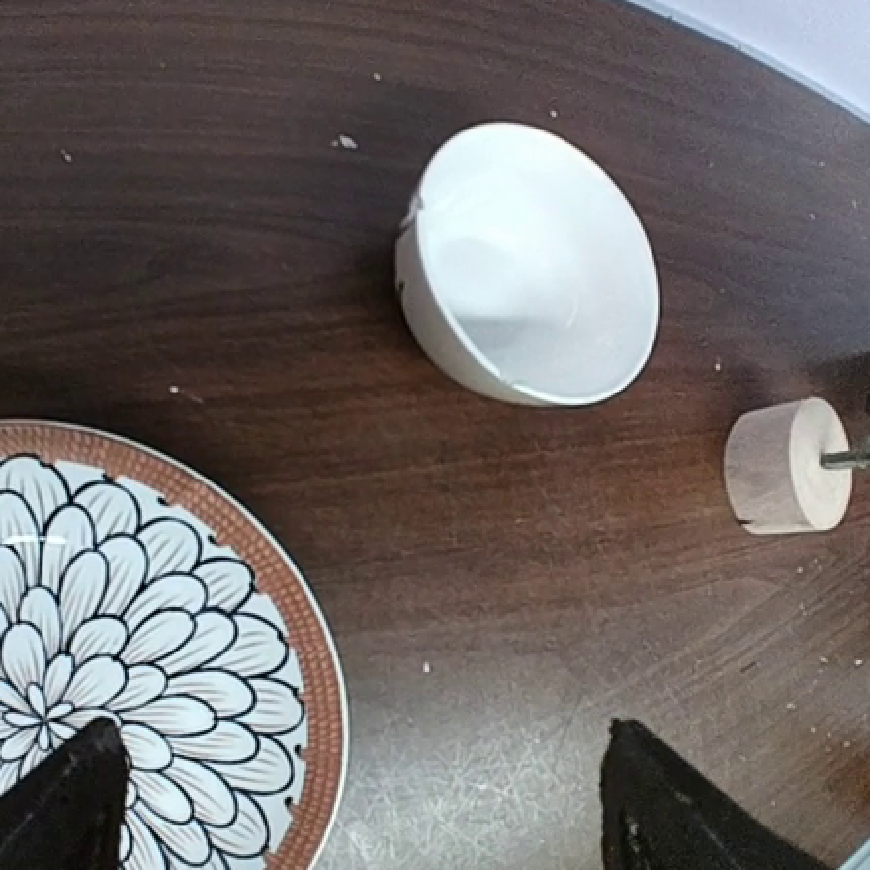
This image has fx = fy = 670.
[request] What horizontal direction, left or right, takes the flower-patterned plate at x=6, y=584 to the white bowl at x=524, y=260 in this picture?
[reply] right
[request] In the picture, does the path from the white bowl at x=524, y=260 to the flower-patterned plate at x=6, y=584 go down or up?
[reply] down
